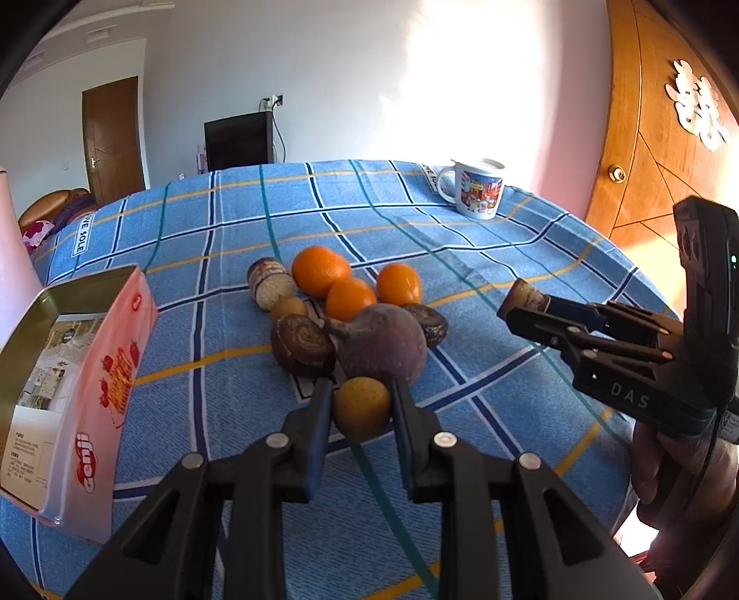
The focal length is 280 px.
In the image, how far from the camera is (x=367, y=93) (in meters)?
1.026

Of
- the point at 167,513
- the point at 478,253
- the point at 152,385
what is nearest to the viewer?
the point at 167,513

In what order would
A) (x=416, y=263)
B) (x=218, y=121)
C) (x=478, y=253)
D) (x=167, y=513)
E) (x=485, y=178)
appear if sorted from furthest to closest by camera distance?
1. (x=218, y=121)
2. (x=485, y=178)
3. (x=478, y=253)
4. (x=416, y=263)
5. (x=167, y=513)

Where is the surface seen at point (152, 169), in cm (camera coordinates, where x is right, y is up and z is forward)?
(-290.7, 203.9, 271.3)

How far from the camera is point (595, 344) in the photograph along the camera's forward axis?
0.104m

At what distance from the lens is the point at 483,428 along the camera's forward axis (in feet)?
0.459

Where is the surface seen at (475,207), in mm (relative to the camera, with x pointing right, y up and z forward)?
(188, 180, 418)

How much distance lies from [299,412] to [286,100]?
1.792 meters

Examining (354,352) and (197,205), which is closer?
(354,352)

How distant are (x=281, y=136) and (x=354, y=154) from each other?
1.821ft

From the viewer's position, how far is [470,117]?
0.869 meters

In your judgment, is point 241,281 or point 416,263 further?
point 416,263

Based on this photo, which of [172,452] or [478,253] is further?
[478,253]

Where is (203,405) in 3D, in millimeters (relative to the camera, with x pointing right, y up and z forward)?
(-89, -51, 136)

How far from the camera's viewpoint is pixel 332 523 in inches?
3.85

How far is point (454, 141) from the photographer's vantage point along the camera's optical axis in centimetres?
96.9

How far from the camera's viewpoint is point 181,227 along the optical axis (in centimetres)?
30.9

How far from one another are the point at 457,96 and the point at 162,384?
1.276 metres

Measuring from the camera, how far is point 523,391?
0.521 feet

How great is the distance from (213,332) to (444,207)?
1.364ft

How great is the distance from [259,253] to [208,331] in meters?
0.122

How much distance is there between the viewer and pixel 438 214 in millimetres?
412

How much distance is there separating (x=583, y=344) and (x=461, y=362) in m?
0.084
